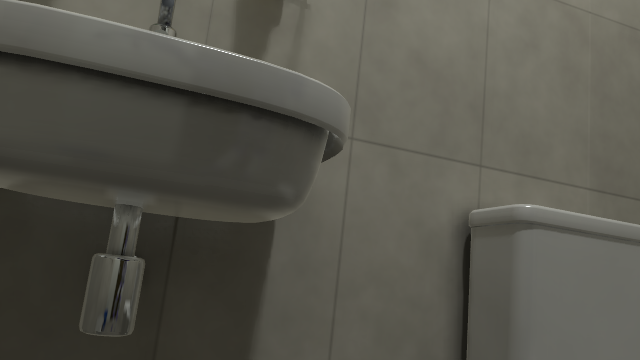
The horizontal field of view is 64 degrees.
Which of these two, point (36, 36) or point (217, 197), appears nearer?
point (36, 36)

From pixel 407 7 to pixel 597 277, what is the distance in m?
0.647

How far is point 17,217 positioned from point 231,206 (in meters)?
0.425

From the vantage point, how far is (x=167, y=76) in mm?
486

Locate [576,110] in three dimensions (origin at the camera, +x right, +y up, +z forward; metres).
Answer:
(0.607, 0.164, 1.209)

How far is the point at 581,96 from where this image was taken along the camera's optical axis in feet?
4.006

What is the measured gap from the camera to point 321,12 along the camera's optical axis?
39.76 inches

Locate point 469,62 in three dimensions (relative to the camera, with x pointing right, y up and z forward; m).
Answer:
(0.327, 0.257, 1.119)

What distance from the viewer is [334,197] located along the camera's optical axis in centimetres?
96.3

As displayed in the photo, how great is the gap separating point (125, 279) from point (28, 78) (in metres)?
0.241

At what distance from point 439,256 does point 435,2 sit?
0.546m

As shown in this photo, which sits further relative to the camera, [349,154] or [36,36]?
[349,154]

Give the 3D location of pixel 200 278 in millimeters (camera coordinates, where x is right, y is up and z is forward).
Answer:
(-201, -165, 858)

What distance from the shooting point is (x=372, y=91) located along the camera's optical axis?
1.024 metres

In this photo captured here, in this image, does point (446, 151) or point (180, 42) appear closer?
point (180, 42)

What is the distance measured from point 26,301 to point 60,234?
108 millimetres

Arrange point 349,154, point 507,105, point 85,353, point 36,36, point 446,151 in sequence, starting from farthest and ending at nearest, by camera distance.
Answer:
point 507,105, point 446,151, point 349,154, point 85,353, point 36,36

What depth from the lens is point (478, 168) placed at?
1087mm

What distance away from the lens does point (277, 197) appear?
56.6 centimetres

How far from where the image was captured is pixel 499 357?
2.903ft

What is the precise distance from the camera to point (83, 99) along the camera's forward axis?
18.82 inches

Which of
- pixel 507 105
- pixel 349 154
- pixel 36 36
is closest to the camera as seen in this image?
pixel 36 36

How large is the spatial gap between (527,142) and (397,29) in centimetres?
38.8
